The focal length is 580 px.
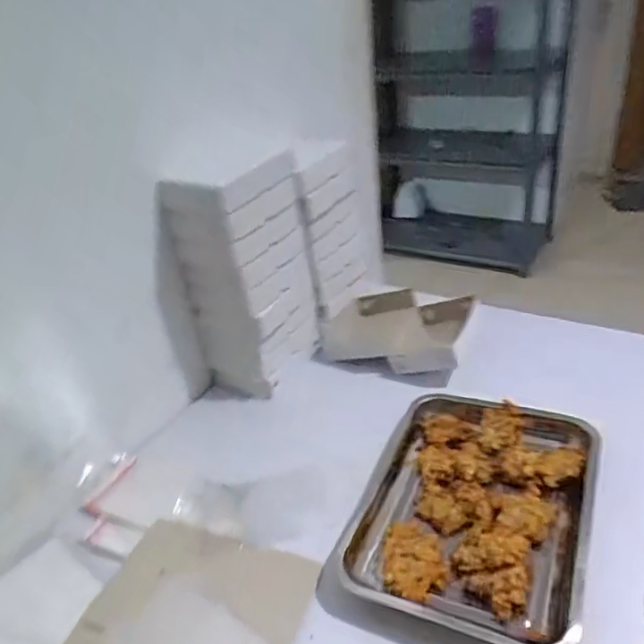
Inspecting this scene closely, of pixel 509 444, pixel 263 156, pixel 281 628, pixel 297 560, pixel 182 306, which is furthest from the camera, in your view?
pixel 263 156

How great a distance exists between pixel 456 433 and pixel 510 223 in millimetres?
2048

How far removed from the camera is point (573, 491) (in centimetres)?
70.8

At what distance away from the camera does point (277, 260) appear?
2.829ft

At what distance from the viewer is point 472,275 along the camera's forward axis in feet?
8.508

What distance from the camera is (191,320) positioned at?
0.897 m

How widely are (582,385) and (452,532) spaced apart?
0.481 metres

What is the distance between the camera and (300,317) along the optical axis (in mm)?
964

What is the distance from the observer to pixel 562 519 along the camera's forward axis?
693mm

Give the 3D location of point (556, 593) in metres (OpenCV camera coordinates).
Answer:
(0.262, 0.303, 0.644)

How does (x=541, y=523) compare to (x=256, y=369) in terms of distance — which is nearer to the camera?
(x=541, y=523)

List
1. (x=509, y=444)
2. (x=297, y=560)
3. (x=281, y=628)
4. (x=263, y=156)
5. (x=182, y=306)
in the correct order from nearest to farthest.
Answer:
1. (x=281, y=628)
2. (x=297, y=560)
3. (x=509, y=444)
4. (x=182, y=306)
5. (x=263, y=156)

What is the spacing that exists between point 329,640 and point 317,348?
1.584ft

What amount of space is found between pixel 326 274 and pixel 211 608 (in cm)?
54.9

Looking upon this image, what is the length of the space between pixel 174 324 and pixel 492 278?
1.960 m

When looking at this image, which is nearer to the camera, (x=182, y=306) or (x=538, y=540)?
(x=538, y=540)

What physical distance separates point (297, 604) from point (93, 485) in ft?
1.106

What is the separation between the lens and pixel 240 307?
85.5 centimetres

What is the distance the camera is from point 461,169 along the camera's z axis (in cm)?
229.6

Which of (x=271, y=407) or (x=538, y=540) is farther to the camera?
(x=271, y=407)

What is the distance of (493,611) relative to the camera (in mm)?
608

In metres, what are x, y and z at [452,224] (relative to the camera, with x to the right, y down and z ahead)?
(0.600, -0.448, 2.664)

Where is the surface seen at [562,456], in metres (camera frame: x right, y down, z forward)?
(0.310, 0.174, 0.746)
